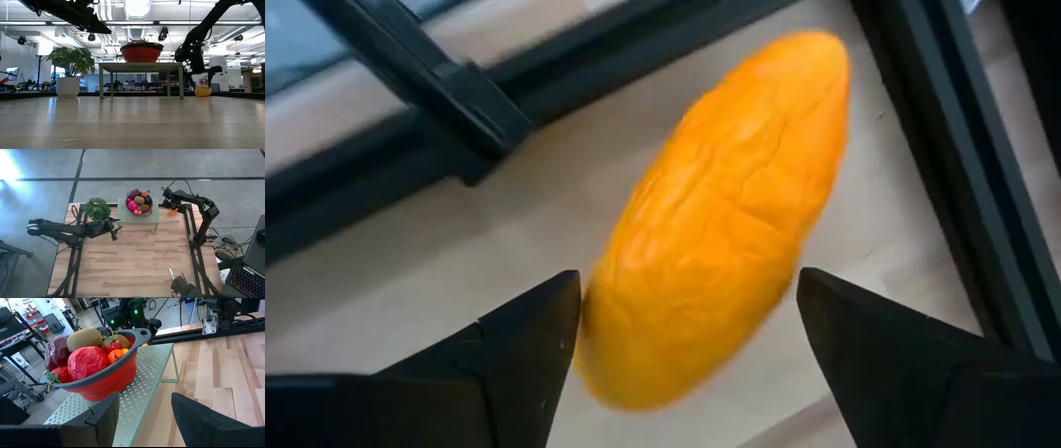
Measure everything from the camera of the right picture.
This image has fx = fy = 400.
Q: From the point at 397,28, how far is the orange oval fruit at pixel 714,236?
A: 3.8 inches
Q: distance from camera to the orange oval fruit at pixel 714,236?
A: 3.8 inches
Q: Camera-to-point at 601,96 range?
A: 5.5 inches
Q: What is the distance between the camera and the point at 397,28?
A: 4.1 inches
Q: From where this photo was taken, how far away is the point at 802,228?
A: 4.0 inches
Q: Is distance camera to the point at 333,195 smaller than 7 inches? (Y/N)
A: Y
